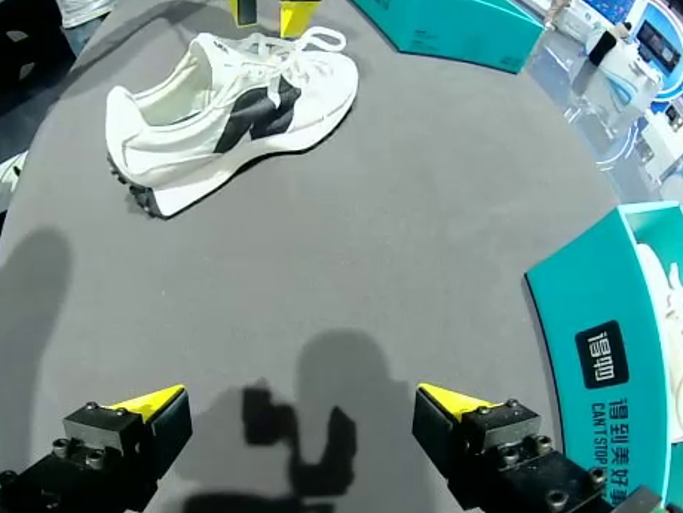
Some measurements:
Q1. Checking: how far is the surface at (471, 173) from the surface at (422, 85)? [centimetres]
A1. 17.4 centimetres

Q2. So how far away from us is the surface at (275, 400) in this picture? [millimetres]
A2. 217 millimetres

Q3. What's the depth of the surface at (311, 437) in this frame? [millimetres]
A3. 209 millimetres

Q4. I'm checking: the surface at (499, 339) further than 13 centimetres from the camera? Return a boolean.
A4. true

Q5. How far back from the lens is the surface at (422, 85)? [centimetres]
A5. 41.8 centimetres

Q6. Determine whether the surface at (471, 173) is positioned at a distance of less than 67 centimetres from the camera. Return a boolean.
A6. true

